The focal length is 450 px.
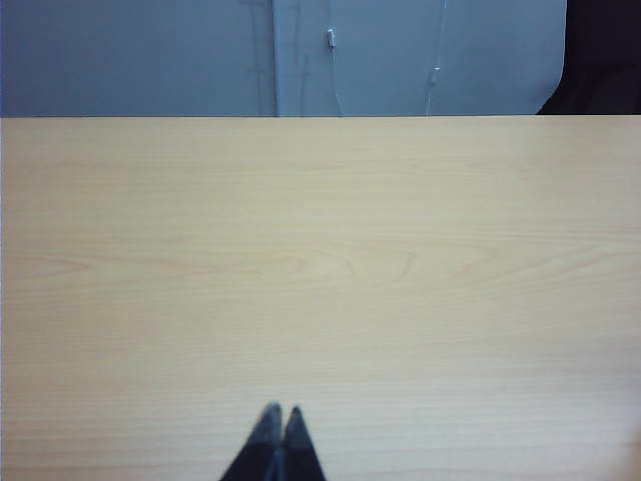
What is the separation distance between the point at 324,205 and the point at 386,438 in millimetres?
272

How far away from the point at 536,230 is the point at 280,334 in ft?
0.908

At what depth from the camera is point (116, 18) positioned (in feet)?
5.094

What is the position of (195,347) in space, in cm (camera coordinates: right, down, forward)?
(-9.1, 7.2, 31.0)

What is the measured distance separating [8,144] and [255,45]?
119.5 centimetres

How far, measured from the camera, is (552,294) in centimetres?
36.4

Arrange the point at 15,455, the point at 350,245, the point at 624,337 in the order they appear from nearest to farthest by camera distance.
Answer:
the point at 15,455 → the point at 624,337 → the point at 350,245

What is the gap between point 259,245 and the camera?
0.417 meters

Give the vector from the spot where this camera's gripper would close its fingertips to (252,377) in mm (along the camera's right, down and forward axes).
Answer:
(-39, 48, 195)

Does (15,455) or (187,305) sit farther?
(187,305)

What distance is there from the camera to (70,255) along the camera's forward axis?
40.0cm

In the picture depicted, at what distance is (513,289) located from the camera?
368 millimetres

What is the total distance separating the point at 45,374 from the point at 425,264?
0.953ft

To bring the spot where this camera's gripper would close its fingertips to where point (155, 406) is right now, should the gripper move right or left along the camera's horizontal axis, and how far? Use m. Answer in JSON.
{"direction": "left", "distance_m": 0.093}

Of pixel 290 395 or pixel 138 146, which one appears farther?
pixel 138 146

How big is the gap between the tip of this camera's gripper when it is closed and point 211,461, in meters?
0.175

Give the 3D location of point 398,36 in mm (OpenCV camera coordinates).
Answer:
(251, -744, 1657)

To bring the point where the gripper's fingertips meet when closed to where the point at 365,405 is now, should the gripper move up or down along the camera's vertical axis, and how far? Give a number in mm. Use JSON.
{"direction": "down", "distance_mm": 60}

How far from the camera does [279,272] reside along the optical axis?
1.254ft

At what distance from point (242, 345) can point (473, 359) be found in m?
0.156

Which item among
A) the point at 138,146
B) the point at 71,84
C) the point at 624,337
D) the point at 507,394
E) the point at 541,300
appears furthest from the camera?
the point at 71,84

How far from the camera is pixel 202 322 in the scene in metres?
0.331

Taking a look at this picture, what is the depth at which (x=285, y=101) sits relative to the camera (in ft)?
5.798

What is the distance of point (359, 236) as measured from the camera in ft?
1.414

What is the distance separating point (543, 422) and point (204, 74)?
1.689 metres

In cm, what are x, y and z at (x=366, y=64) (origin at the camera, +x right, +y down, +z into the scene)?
(13.9, -66.6, 171.4)

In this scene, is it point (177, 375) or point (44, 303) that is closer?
point (177, 375)
